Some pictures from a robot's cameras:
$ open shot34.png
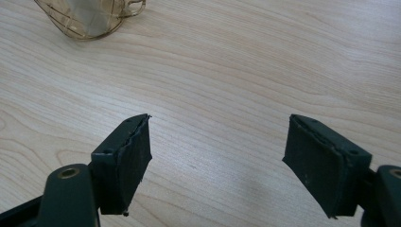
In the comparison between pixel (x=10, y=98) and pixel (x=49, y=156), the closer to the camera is pixel (x=49, y=156).
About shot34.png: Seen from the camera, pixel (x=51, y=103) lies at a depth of seventeen centimetres.
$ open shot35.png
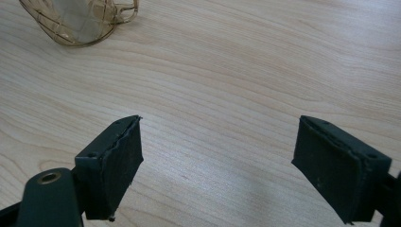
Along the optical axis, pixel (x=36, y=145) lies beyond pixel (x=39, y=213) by ten centimetres.
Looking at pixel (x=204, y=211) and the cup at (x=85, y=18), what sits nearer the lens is pixel (x=204, y=211).
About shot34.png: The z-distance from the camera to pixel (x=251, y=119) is sixteen centimetres.
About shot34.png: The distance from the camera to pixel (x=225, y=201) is thirteen centimetres.
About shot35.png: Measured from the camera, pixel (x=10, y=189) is thirteen centimetres away.
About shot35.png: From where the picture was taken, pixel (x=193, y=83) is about seventeen centimetres away.
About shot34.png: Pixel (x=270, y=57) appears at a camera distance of nineteen centimetres.
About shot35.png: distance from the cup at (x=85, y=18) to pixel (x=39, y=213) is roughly eighteen centimetres
